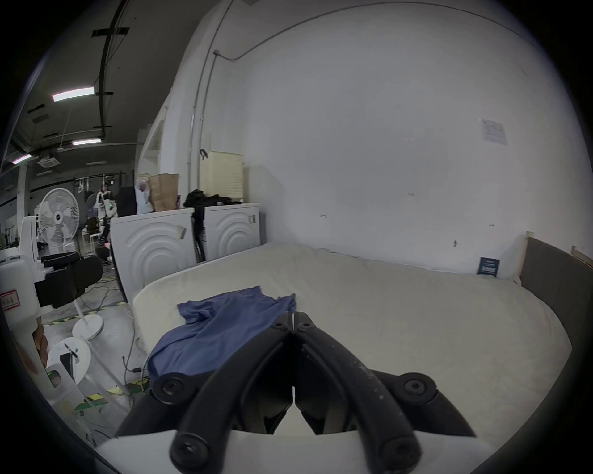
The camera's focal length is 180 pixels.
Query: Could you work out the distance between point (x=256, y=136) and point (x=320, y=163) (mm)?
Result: I'd say 833 mm.
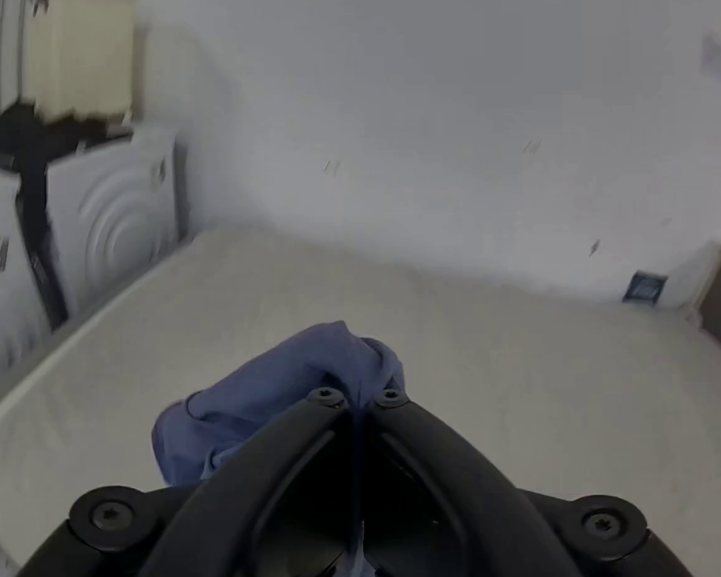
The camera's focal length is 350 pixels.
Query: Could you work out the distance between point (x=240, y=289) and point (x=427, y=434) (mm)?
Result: I'd say 916 mm.
